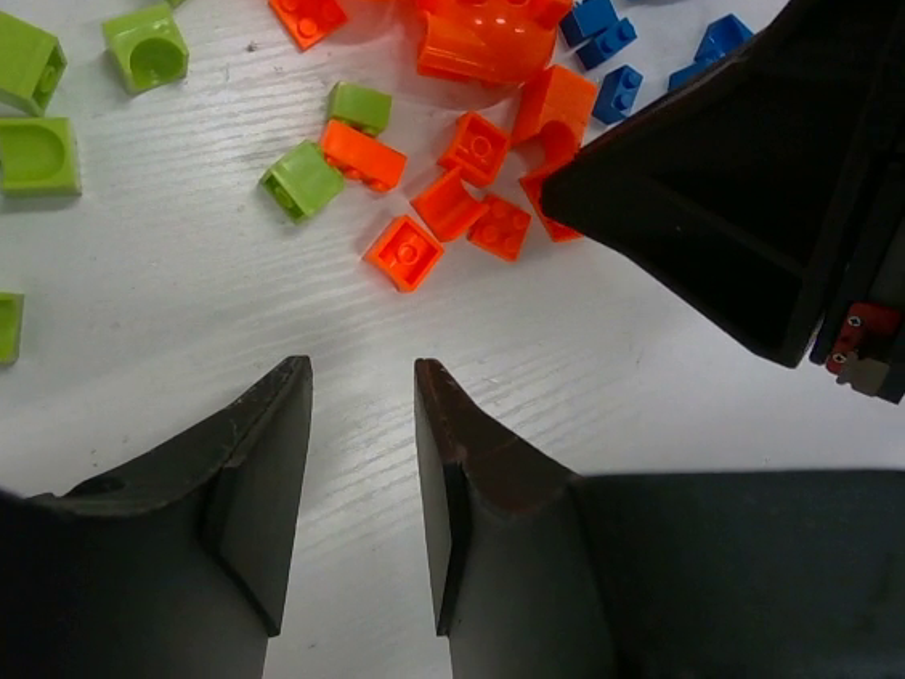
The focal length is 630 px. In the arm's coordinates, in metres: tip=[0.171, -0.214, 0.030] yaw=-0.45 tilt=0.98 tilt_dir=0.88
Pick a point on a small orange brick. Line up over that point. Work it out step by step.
Small orange brick: pixel (307, 8)
Spot straight below the gripper: (339, 365)
Gap right in the image ≈ -0.010 m
Gap up in the image ≈ 0.097 m
Image right, in the arm's axes = (cos(yaw), sin(yaw)) = (cos(-0.45), sin(-0.45)) = (0.900, -0.435)
Image up, in the arm's axes = (-sin(yaw), cos(yaw)) = (0.435, 0.900)
Move = gap right × image right + gap up × image up = -0.010 × (0.900, -0.435) + 0.097 × (0.435, 0.900) = (0.033, 0.092) m
Goal = tip + move = (0.171, -0.214) + (0.033, 0.092) = (0.204, -0.122) m
Distance to move = √(0.033² + 0.092²) = 0.098 m
Lined up already (within 0.02 m)? 0.098 ≥ 0.02, so no
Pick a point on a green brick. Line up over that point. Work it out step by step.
Green brick: pixel (18, 65)
Spot straight below the gripper: (339, 365)
Gap right in the image ≈ -0.077 m
Gap up in the image ≈ 0.068 m
Image right, in the arm's axes = (cos(yaw), sin(yaw)) = (cos(-0.45), sin(-0.45)) = (0.900, -0.435)
Image up, in the arm's axes = (-sin(yaw), cos(yaw)) = (0.435, 0.900)
Move = gap right × image right + gap up × image up = -0.077 × (0.900, -0.435) + 0.068 × (0.435, 0.900) = (-0.040, 0.095) m
Goal = tip + move = (0.171, -0.214) + (-0.040, 0.095) = (0.131, -0.119) m
Distance to move = √((-0.040)² + 0.095²) = 0.103 m
Lined up already (within 0.02 m)? 0.103 ≥ 0.02, so no
